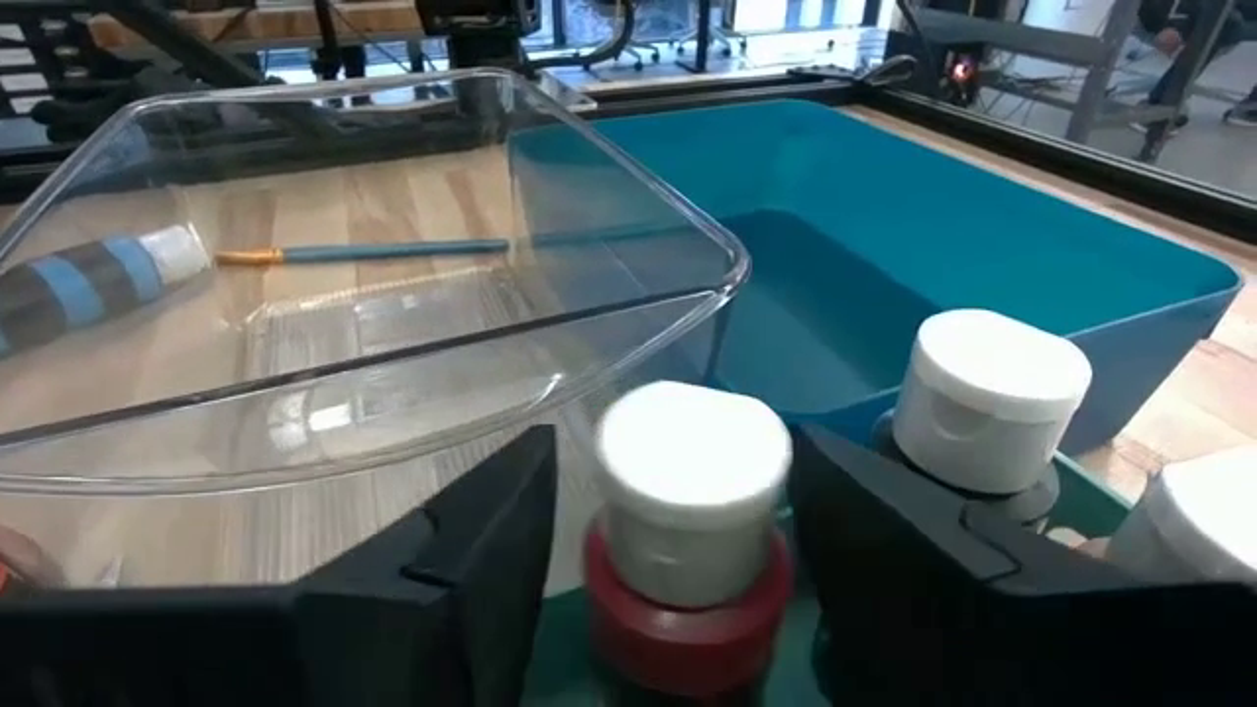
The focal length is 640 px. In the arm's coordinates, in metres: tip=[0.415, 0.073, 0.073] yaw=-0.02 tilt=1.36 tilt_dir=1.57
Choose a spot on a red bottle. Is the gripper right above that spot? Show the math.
Red bottle: pixel (686, 531)
Where the gripper would land: (686, 457)
Gap right in the image: about -0.002 m
Gap up in the image: about -0.026 m
Image right, in the arm's axes = (cos(yaw), sin(yaw)) = (cos(-0.02), sin(-0.02)) = (1.000, -0.020)
Image up, in the arm's axes = (-sin(yaw), cos(yaw)) = (0.020, 1.000)
Move = gap right * image right + gap up * image up = -0.002 * (1.000, -0.020) + (-0.026) * (0.020, 1.000) = (-0.003, -0.026) m
New position = tip + move = (0.415, 0.073) + (-0.003, -0.026) = (0.412, 0.047) m
Distance to move = sqrt((-0.003)^2 + (-0.026)^2) = 0.026 m
Lined up (within 0.02 m)? 0.026 >= 0.02, so no
